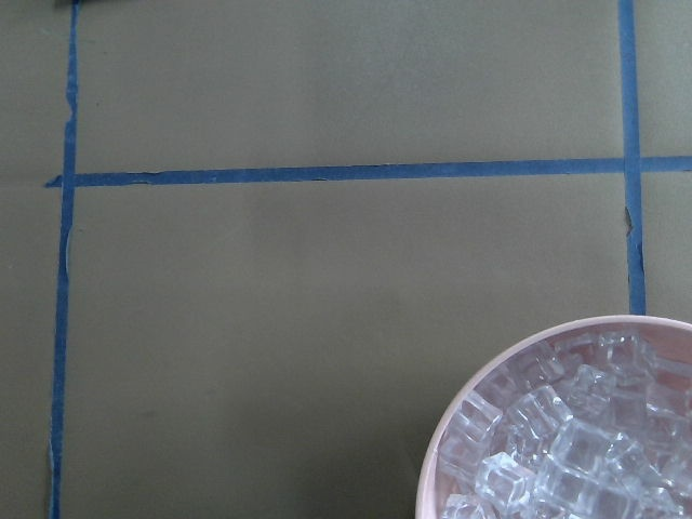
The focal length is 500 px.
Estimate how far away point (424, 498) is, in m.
0.241
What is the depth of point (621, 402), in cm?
27.2
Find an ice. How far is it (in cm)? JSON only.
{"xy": [503, 481], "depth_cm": 27.4}
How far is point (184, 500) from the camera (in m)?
0.352
